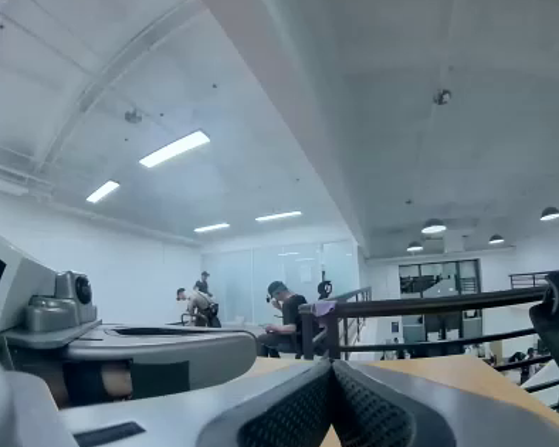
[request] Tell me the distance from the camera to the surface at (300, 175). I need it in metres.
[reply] 4.56 metres
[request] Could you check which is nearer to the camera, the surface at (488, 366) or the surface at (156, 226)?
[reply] The surface at (488, 366)
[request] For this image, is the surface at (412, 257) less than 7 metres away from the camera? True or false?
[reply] True
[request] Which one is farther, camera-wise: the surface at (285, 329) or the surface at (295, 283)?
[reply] The surface at (295, 283)
